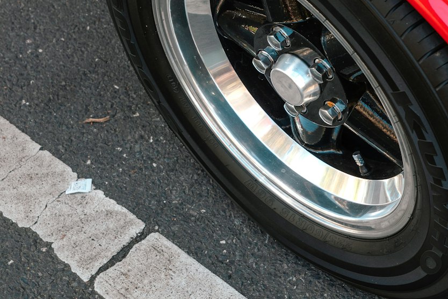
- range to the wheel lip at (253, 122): 1.42 m
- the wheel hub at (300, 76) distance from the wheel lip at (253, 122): 0.15 m
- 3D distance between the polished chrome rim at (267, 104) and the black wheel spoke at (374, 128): 0.17 m
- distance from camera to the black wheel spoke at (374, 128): 1.32 m
